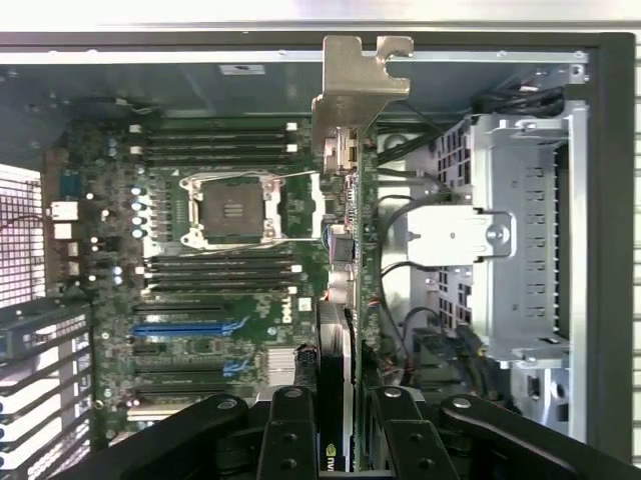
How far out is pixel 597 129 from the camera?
24.9 cm

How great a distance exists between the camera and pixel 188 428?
0.286 feet

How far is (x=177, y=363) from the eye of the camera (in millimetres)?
391

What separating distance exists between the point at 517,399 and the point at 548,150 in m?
0.203

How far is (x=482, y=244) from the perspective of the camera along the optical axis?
1.035ft

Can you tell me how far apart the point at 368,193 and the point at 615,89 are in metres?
0.208

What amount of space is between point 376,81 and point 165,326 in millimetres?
349

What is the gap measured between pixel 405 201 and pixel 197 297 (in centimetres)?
23.0

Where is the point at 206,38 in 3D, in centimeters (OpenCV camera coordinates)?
(-6.8, -12.5, 23.7)

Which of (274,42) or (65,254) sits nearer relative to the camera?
(274,42)

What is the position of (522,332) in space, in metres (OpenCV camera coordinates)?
(0.164, 0.071, 0.318)

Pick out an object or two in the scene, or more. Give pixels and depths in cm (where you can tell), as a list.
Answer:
- motherboard (200, 350): 39.1 cm
- gpu (353, 95)
- Dell logo (286, 309): 39.3 cm

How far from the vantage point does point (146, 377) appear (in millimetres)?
390

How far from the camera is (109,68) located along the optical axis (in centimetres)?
24.9

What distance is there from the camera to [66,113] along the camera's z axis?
1.111ft

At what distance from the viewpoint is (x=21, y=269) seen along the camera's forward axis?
321 millimetres

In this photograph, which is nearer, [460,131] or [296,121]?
[460,131]
